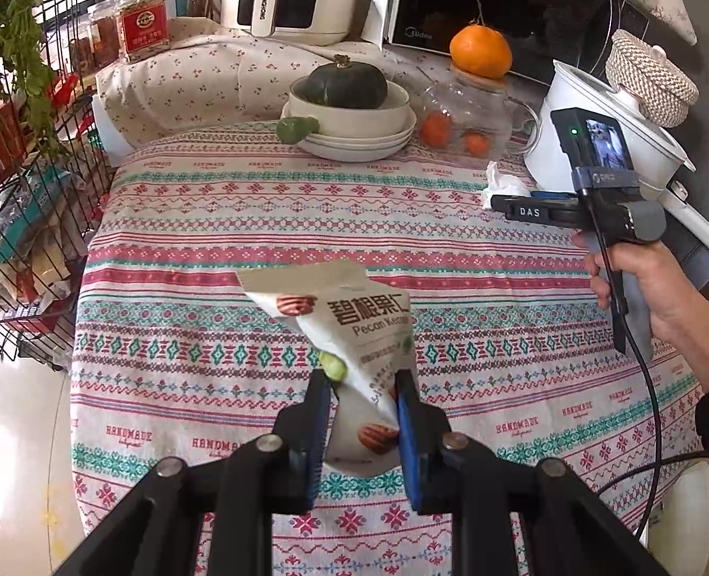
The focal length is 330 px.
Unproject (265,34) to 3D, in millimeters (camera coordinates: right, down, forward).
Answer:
(-132, -374, 365)

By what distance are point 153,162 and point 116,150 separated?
21.0cm

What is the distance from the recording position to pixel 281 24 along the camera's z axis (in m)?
0.391

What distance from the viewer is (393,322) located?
5.00 inches

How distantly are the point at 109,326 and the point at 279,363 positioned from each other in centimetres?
14.8

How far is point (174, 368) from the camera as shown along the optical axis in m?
0.206

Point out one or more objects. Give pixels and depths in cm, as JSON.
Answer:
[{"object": "crumpled pecan packet", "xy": [345, 330], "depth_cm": 11.2}, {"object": "tablecloth", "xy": [213, 239], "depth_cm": 28.4}]

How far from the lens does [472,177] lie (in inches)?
15.55

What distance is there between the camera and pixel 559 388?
0.774 ft

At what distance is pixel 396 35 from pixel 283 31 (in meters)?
0.185

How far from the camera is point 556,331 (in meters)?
0.271

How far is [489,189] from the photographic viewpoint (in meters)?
0.352

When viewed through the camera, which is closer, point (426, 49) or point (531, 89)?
point (426, 49)

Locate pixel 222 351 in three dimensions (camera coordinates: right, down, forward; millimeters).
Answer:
(-96, 46, 223)

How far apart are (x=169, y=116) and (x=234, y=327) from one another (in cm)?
42.6

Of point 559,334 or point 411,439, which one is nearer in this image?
point 411,439

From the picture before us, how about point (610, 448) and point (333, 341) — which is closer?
point (333, 341)

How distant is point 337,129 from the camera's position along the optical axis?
13.06 inches
